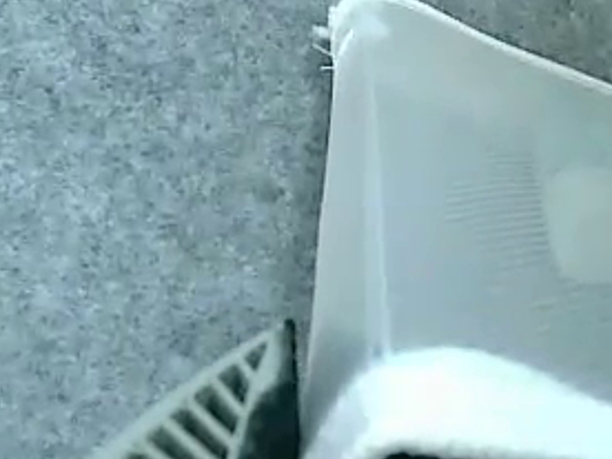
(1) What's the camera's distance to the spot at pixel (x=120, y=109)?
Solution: 261 mm
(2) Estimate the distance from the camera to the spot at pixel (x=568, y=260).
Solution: 230 mm
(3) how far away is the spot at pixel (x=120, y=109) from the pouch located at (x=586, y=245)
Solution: 122 mm
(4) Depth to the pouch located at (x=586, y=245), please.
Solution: 235 mm
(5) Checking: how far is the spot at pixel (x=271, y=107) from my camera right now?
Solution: 262 mm
